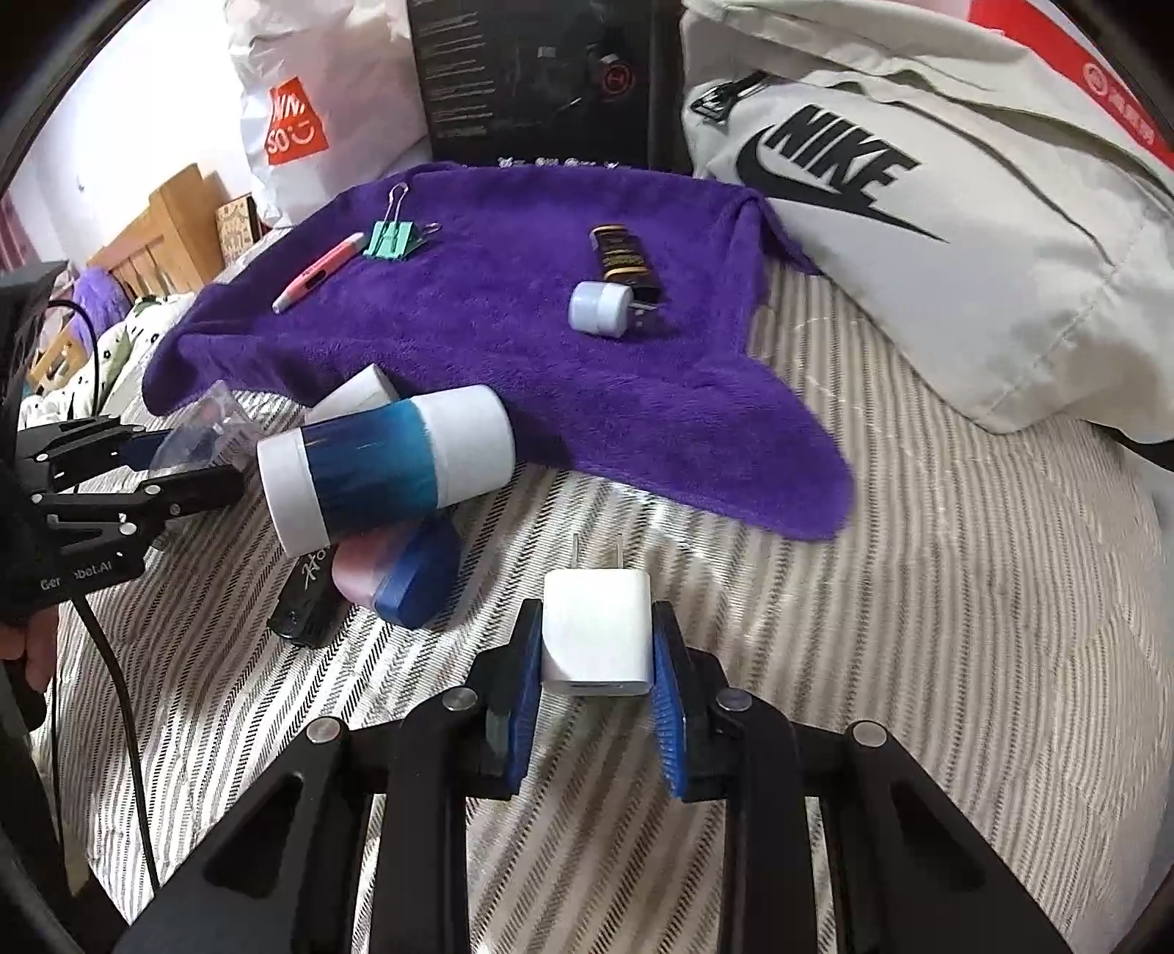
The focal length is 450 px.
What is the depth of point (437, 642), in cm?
12.8
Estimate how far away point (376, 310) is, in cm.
21.8
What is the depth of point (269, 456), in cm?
10.0
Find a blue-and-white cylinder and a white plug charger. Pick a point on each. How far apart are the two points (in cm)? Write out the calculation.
Blue-and-white cylinder: pixel (389, 463), depth ≈ 11.4 cm
White plug charger: pixel (596, 639), depth ≈ 10.0 cm
Difference in the image plane ≈ 7.0 cm
Depth difference = 11.4 − 10.0 = 1.4 cm
Distance = √(difference in the image plane² + depth difference²) = √(7.0² + 1.4²) = 7.1 cm
